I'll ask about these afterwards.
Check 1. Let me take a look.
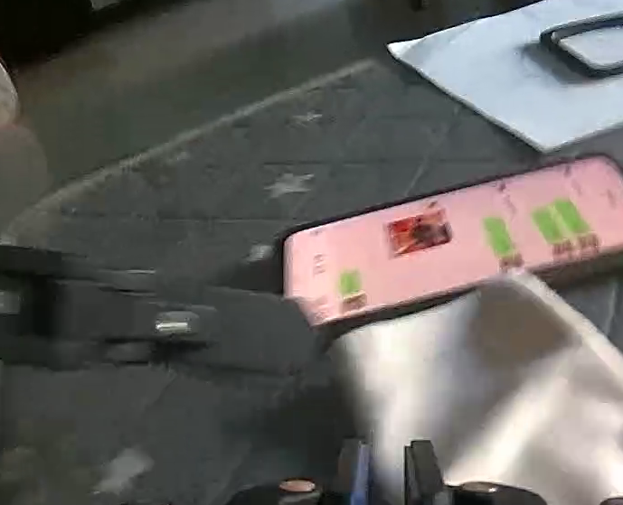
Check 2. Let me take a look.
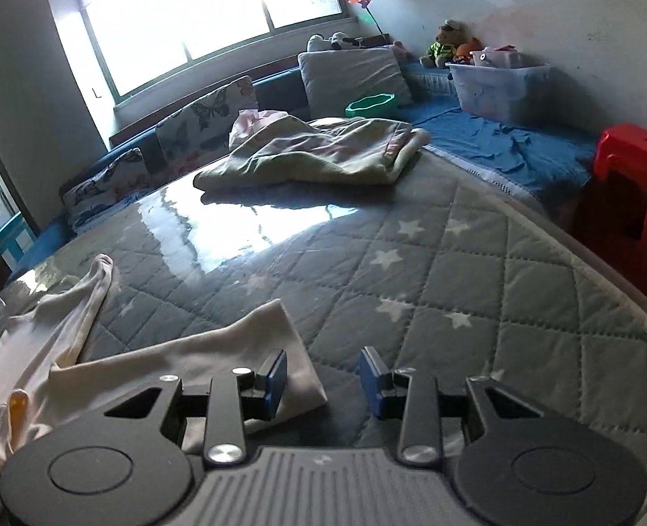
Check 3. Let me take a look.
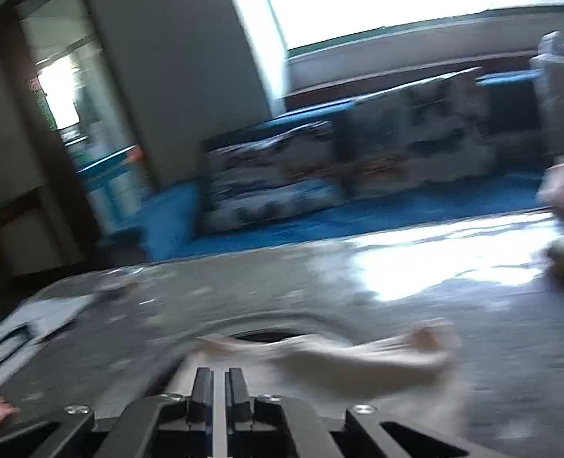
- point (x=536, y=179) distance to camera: 1430 millimeters
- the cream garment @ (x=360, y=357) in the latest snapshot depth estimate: 360 millimeters
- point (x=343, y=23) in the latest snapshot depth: 2514 millimeters
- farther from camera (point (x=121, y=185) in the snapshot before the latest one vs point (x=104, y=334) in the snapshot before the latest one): point (x=121, y=185) in the snapshot before the latest one
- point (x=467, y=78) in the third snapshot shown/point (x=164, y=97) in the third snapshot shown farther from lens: point (x=164, y=97) in the third snapshot shown
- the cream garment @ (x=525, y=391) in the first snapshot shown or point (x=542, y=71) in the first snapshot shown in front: the cream garment @ (x=525, y=391) in the first snapshot shown
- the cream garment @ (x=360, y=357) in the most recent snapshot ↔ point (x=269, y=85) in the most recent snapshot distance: 1924 millimeters
